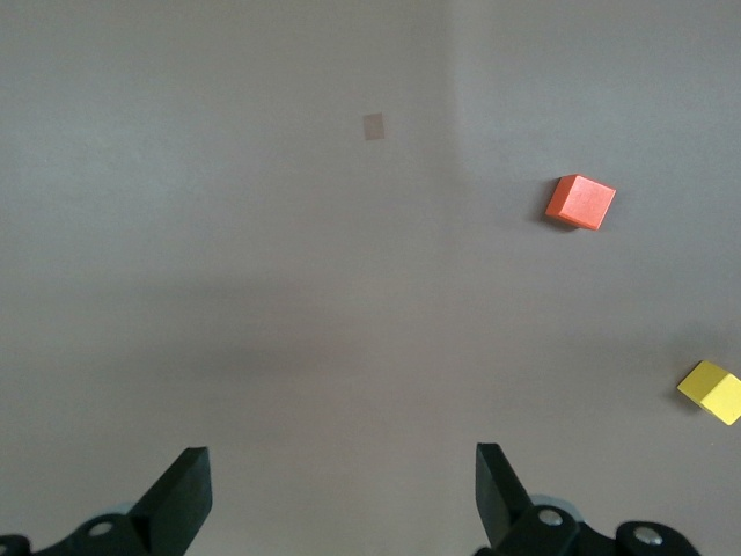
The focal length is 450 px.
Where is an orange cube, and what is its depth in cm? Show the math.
Pixel: (580, 202)
Opposite edges: (555, 191), (606, 212)
Size in the image = √((606 − 555)² + (212 − 191)²) = 55 px
Real size ≈ 6.1 cm
Distance from the camera = focal length × real size ÷ size in the image = 450 × 6.1 ÷ 55 = 49.9 cm
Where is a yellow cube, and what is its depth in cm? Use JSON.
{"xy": [711, 387], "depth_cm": 54.4}
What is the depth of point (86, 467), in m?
0.632
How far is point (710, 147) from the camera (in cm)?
52.9
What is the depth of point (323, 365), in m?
0.593
